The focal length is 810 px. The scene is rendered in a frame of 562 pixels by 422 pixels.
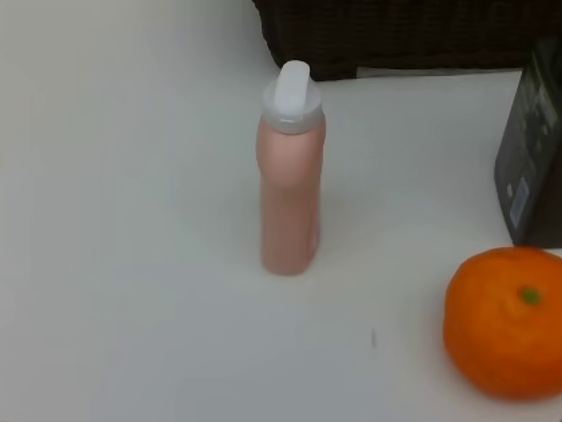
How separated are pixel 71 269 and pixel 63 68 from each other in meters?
0.162

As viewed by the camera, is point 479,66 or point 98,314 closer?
point 98,314

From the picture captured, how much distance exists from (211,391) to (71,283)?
0.327 feet

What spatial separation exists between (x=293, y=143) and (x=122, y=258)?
0.130 metres

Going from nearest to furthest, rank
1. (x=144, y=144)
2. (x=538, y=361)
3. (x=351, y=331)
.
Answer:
(x=538, y=361), (x=351, y=331), (x=144, y=144)

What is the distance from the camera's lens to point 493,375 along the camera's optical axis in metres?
0.361

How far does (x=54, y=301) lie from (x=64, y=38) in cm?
21.3

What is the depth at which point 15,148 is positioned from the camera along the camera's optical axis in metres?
0.489

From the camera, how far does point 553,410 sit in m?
0.384

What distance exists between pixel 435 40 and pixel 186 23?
6.76 inches

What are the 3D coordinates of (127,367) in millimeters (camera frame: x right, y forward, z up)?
(-76, 396, -77)

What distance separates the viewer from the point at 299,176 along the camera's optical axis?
375 millimetres

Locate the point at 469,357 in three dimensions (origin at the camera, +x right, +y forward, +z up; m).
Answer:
(0.085, 0.367, -0.066)

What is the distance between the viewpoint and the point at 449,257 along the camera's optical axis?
1.450 feet

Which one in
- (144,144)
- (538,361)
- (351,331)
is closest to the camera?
(538,361)

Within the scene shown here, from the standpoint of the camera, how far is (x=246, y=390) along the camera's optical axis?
1.276 feet

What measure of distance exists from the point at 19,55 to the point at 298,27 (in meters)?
0.190

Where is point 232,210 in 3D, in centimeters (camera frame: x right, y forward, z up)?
(-2.7, 46.1, 0.0)

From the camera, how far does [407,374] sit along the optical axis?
39.5 cm

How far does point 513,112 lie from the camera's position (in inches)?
17.28

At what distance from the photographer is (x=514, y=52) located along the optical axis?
1.710 ft

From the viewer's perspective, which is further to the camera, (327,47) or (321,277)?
(327,47)

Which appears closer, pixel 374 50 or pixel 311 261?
pixel 311 261
